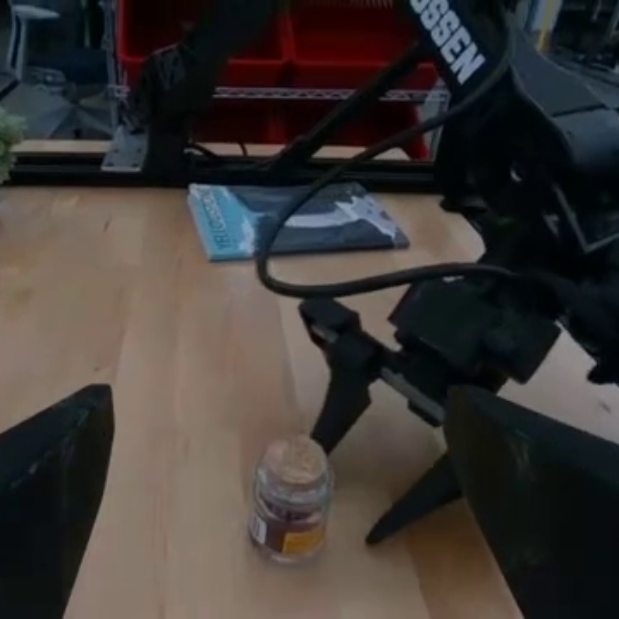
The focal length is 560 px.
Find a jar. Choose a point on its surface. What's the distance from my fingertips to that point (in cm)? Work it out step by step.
Where the fingertips would meet: pixel (282, 413), depth ≈ 11.0 cm
Jar: pixel (291, 499), depth ≈ 25.9 cm
Forward = object depth − fingertip depth = 25.9 − 11.0 = 14.9 cm
Right of the fingertips ≈ 1.8 cm
Down from the fingertips ≈ 6.6 cm
Straight-line distance = √(forward² + right² + down²) = √(14.9² + 1.8² + 6.6²) = 16.4 cm
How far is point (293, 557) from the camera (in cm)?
27.9
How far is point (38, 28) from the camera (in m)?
2.989
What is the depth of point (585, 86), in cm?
29.4
